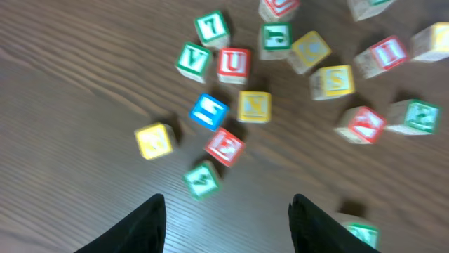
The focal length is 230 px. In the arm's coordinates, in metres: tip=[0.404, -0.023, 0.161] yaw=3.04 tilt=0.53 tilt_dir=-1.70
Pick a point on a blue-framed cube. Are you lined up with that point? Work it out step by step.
Blue-framed cube: pixel (209, 111)
Going straight down, the gripper lands at: (222, 167)
Error right in the picture ~ -0.014 m
Error up in the picture ~ 0.061 m
Picture right, in the arm's axes = (cos(yaw), sin(yaw)) = (cos(3.04), sin(3.04)) = (-0.995, 0.101)
Picture up, in the arm's axes = (-sin(yaw), cos(yaw)) = (-0.101, -0.995)
Move = error right * picture right + error up * picture up = -0.014 * (-0.995, 0.101) + 0.061 * (-0.101, -0.995) = (0.008, -0.062) m
New position = tip + move = (0.404, -0.023) + (0.008, -0.062) = (0.412, -0.085) m
Distance to move = sqrt(0.008**2 + (-0.062)**2) = 0.063 m
Lined up (within 0.02 m)? 0.063 >= 0.02, so no
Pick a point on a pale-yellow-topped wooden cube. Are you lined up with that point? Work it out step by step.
Pale-yellow-topped wooden cube: pixel (311, 50)
Going straight down, the gripper lands at: (222, 167)
Error right in the picture ~ 0.092 m
Error up in the picture ~ 0.125 m
Picture right, in the arm's axes = (cos(yaw), sin(yaw)) = (cos(3.04), sin(3.04)) = (-0.995, 0.101)
Picture up, in the arm's axes = (-sin(yaw), cos(yaw)) = (-0.101, -0.995)
Move = error right * picture right + error up * picture up = 0.092 * (-0.995, 0.101) + 0.125 * (-0.101, -0.995) = (-0.104, -0.115) m
New position = tip + move = (0.404, -0.023) + (-0.104, -0.115) = (0.300, -0.138) m
Distance to move = sqrt((-0.104)**2 + (-0.115)**2) = 0.155 m
Lined up (within 0.02 m)? 0.155 >= 0.02, so no
